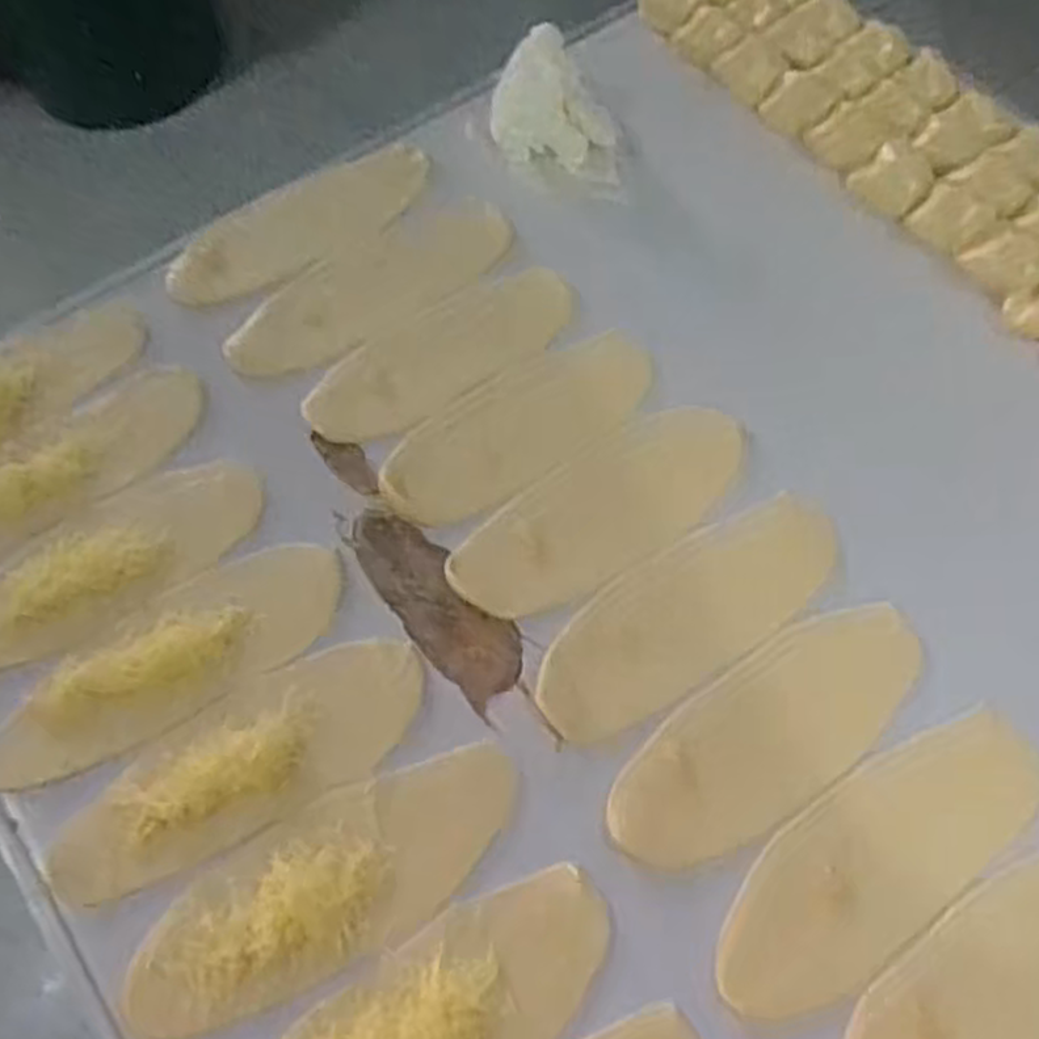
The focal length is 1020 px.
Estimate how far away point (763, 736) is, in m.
0.505
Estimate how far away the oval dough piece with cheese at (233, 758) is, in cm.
50.7
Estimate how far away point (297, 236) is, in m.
0.686
